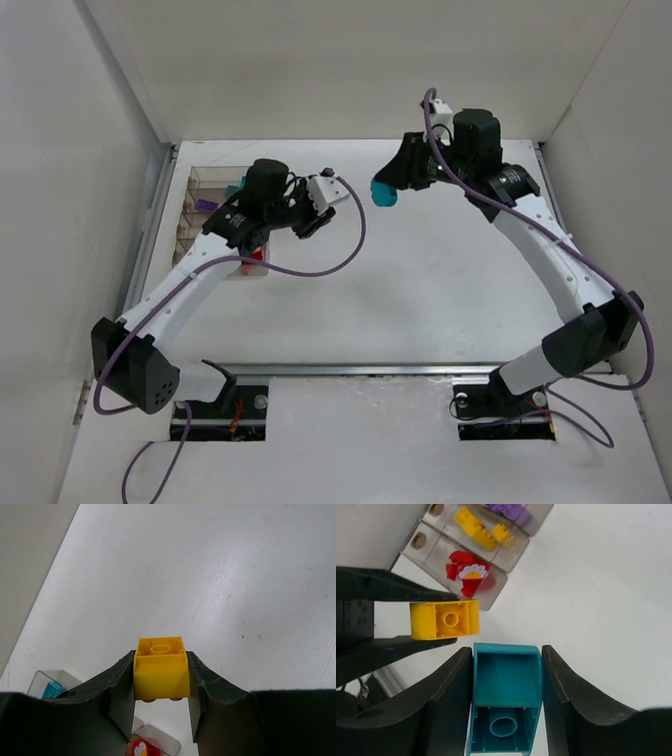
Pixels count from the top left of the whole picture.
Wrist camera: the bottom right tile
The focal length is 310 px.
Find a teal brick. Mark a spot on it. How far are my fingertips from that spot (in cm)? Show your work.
Where the fingertips would meet: at (507, 652), depth ≈ 14.9 cm
Teal brick: at (505, 696), depth ≈ 13.8 cm
Ahead = object depth − fingertip depth = 13.8 − 14.9 = -1.1 cm
Right of the fingertips ≈ 0.0 cm
Down from the fingertips ≈ 1.8 cm
Distance = √(ahead² + right² + down²) = √((-1.1)² + 0.0² + 1.8²) = 2.1 cm
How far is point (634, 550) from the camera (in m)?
0.451
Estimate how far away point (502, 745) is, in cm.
15.0
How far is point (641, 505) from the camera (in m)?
0.461
